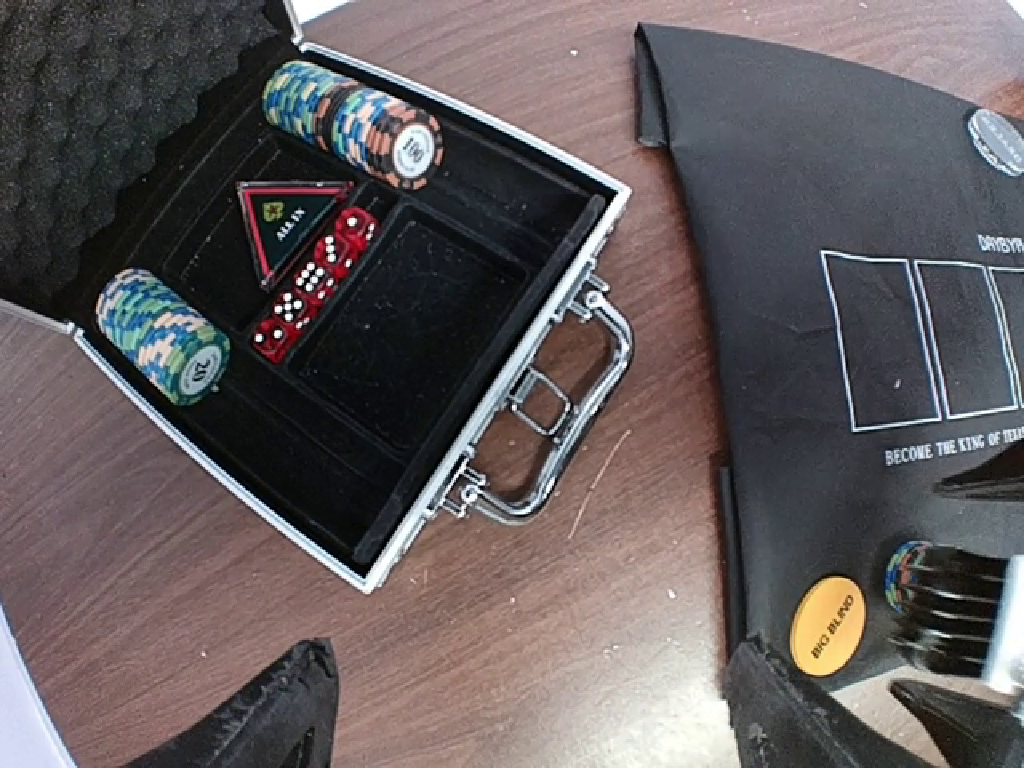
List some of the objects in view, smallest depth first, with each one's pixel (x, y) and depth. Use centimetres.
yellow big blind button: [829, 623], 20.9 cm
silver poker case: [370, 431], 22.1 cm
red dice: [272, 340], 22.2 cm
red dice: [292, 309], 22.4 cm
red dice: [309, 285], 22.6 cm
red dice: [340, 256], 23.1 cm
red dice: [357, 226], 23.4 cm
black triangular all-in marker: [279, 218], 24.2 cm
black poker mat: [861, 256], 25.2 cm

